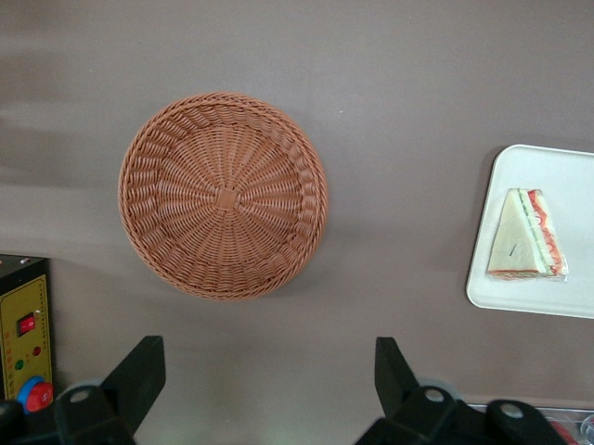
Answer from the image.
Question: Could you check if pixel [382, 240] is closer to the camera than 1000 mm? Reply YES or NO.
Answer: YES

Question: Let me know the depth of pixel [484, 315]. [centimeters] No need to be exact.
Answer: I'd estimate 60 cm.

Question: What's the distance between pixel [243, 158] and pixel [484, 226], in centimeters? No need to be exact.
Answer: Approximately 39 cm.

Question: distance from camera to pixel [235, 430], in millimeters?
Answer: Looks like 646 mm.

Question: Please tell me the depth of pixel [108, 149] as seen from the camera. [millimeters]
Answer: Roughly 538 mm from the viewpoint.

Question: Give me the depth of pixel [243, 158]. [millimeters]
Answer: Somewhere near 531 mm.

